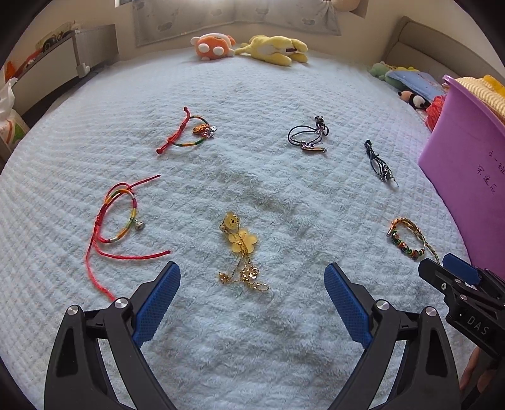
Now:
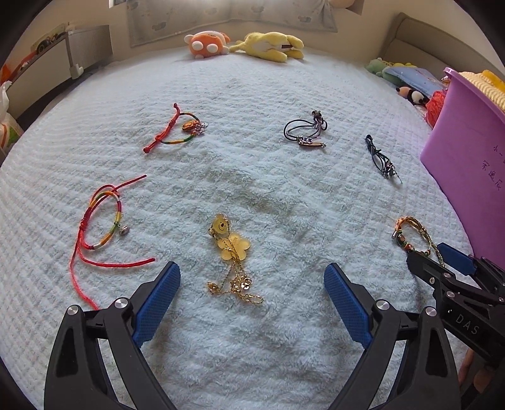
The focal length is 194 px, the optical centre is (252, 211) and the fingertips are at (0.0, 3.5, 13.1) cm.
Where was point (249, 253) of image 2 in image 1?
[256, 246]
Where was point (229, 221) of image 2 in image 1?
[239, 218]
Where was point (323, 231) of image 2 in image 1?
[323, 228]
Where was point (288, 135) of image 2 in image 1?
[292, 140]
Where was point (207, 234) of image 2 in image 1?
[218, 229]
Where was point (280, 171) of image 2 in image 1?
[284, 173]
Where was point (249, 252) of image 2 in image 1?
[256, 246]
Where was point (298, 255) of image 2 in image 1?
[299, 250]
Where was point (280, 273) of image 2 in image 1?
[284, 264]
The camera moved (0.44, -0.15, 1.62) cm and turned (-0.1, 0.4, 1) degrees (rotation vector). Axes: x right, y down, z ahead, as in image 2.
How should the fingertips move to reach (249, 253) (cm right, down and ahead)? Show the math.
Same point in image 1: (256, 246)
Lens distortion: small
With the camera's turn undone = (256, 246) rotated by (0.1, -0.4, -1) degrees = (255, 246)
Parallax in y = 246 - 253 = -7 px, too small to triangulate
Depth by eye ≈ 12.4 cm
Right of the camera = (x - centre x) * depth / focal length = (249 - 252) * 12.4 / 194 = -0.2 cm
Down from the camera = (y - centre y) * depth / focal length = (253 - 211) * 12.4 / 194 = 2.7 cm
Offset = (right, down, depth) - fingertips = (-0.2, 2.7, 12.4) - (0.0, 3.5, 13.1) = (-0.2, -0.8, -0.7) cm
Would the fingertips close on that exact spot? yes
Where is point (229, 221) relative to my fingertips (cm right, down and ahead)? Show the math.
Same point in image 1: (239, 218)
Lens distortion: small
With the camera's turn undone = (239, 218) rotated by (0.1, -0.4, -1) degrees = (238, 218)
Parallax in x = 238 - 229 = 9 px, too small to triangulate
Depth by eye ≈ 13.7 cm
Right of the camera = (x - centre x) * depth / focal length = (229 - 252) * 13.7 / 194 = -1.6 cm
Down from the camera = (y - centre y) * depth / focal length = (221 - 211) * 13.7 / 194 = 0.7 cm
Offset = (right, down, depth) - fingertips = (-1.6, 0.7, 13.7) - (0.0, 3.5, 13.1) = (-1.6, -2.8, 0.6) cm
Would the fingertips close on that exact spot? no
